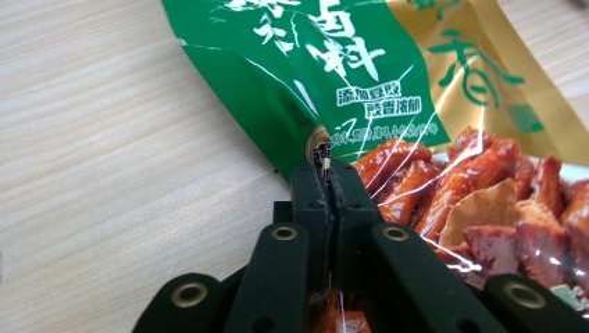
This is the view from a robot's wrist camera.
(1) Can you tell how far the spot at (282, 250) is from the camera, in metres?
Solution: 0.06 metres
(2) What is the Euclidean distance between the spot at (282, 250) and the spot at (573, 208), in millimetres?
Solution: 109 millimetres
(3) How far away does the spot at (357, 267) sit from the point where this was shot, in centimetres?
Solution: 8 centimetres
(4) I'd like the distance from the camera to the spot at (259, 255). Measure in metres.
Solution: 0.06 metres
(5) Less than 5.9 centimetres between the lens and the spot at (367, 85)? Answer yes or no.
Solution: no
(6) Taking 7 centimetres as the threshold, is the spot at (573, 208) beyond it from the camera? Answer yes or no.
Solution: yes
